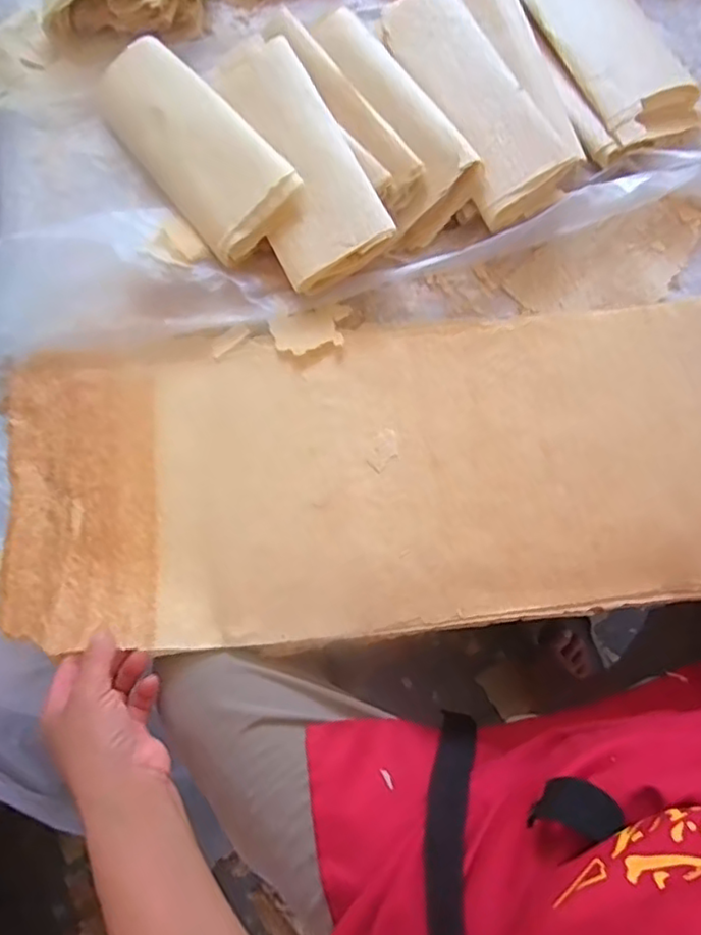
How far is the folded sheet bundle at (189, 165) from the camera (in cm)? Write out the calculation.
Edges: (108, 66), (269, 227)
Actual span ≈ 21.9 cm
Span in pixels = √((269 - 108)² + (227 - 66)²) = 228 px
Focal length ≈ 650 px
Depth = focal length × actual span / span in pixels = 650 × 21.9 / 228 = 62.4 cm
